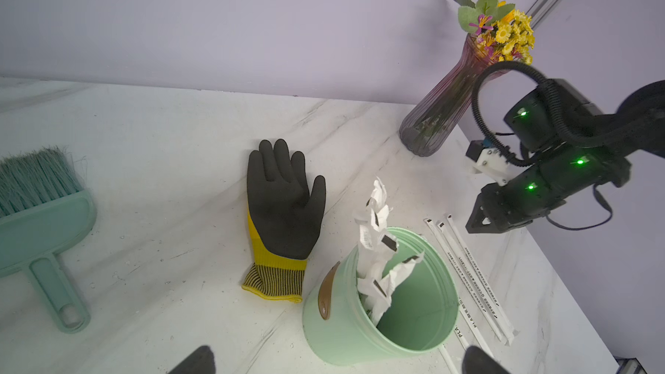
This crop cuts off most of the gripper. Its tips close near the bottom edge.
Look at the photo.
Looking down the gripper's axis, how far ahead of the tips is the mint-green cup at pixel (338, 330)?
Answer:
Roughly 0.099 meters
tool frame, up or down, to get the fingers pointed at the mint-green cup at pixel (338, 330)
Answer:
Down
